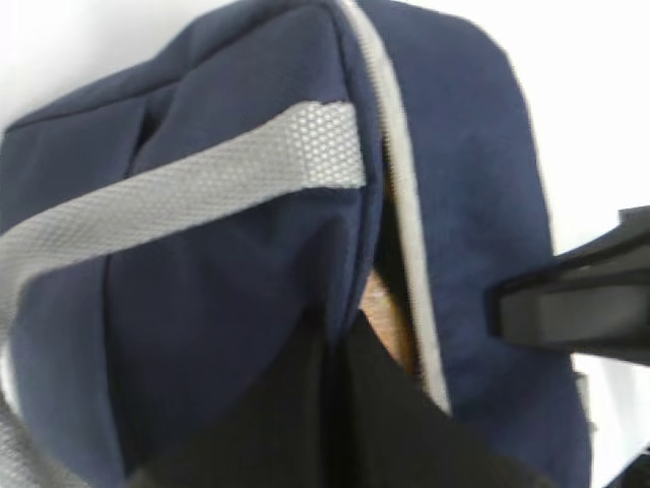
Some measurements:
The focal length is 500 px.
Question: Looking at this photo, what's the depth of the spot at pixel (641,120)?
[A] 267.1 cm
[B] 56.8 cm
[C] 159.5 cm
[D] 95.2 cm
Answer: B

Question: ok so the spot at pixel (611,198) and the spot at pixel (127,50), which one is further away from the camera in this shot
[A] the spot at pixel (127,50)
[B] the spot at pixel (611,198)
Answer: B

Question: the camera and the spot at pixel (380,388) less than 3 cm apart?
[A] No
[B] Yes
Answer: A

